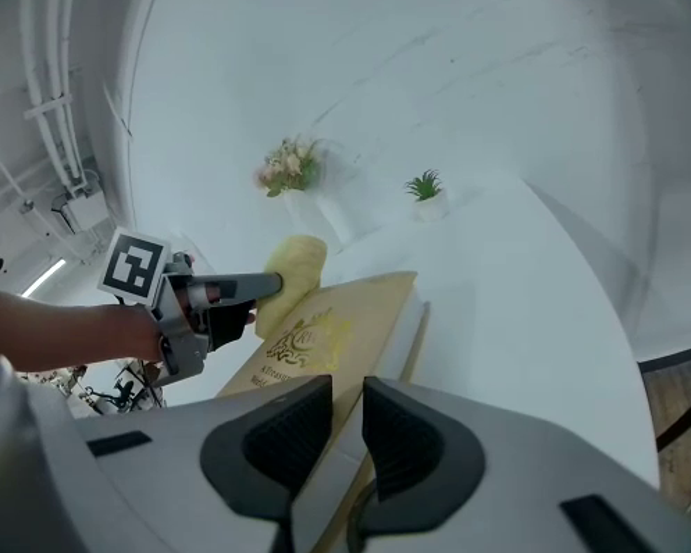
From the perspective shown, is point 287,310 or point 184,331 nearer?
point 184,331

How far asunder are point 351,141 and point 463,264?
1.260ft

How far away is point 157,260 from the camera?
0.515 ft

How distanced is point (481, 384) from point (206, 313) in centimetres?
27.6

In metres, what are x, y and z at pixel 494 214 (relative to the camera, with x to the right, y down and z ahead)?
(0.222, -0.092, 0.267)

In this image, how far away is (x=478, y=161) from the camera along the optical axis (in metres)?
0.337

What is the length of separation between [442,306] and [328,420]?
5.76 inches

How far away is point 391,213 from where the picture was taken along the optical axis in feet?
1.631

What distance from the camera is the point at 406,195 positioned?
0.453 m

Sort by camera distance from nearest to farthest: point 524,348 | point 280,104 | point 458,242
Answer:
point 524,348 < point 458,242 < point 280,104

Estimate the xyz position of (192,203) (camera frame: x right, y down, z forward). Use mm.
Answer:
(-817, -387, 947)

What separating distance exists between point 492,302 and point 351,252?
36.6cm

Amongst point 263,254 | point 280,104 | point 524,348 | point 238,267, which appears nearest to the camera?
point 524,348

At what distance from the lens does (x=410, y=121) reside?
1.153 ft

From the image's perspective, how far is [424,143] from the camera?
14.45 inches

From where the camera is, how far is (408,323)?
0.531 ft

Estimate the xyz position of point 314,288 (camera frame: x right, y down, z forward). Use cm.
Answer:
(-4.0, 1.6, 27.3)

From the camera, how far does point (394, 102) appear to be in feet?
1.117

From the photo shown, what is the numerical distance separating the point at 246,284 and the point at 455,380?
21.5cm

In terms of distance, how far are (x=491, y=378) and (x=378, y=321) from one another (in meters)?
0.086

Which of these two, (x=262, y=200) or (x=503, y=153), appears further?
(x=262, y=200)

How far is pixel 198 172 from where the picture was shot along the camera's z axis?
0.774 metres
